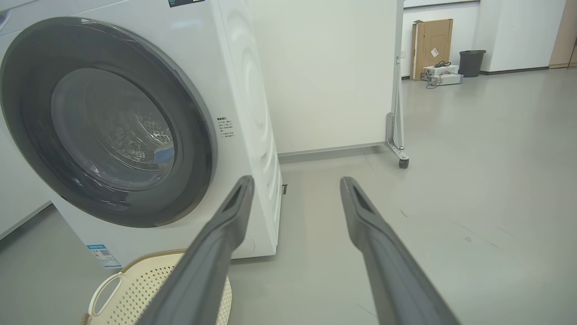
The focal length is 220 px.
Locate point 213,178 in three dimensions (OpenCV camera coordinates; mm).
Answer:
(-178, 0, 541)

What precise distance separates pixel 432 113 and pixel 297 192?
138.0 centimetres

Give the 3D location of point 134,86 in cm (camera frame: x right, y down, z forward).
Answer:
(-30.7, -18.3, 44.4)

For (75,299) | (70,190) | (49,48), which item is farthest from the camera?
(75,299)

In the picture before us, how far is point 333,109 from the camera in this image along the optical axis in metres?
1.081

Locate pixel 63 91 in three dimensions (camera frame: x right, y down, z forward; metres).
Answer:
(-0.480, -0.184, 0.461)

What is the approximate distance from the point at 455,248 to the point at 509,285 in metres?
0.148

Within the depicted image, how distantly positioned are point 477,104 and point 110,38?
2339 mm

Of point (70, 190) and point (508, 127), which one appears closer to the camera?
point (70, 190)

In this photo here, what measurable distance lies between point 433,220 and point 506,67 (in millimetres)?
2850

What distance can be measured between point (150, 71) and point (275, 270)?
583 millimetres

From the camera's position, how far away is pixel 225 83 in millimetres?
434

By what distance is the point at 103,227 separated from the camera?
62.2 cm

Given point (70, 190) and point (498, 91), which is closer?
point (70, 190)

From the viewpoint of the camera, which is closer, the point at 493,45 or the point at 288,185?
the point at 288,185

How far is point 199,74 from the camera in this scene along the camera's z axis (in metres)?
0.426

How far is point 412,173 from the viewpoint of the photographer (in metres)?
1.026

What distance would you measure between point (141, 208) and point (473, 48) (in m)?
3.617

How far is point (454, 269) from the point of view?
1.938ft

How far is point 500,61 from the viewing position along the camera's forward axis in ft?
7.601

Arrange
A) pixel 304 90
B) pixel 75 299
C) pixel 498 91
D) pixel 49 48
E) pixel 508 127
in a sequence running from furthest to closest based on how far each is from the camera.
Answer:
pixel 498 91 > pixel 508 127 > pixel 304 90 > pixel 75 299 > pixel 49 48

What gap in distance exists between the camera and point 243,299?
60.1 centimetres

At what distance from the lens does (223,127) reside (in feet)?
1.566
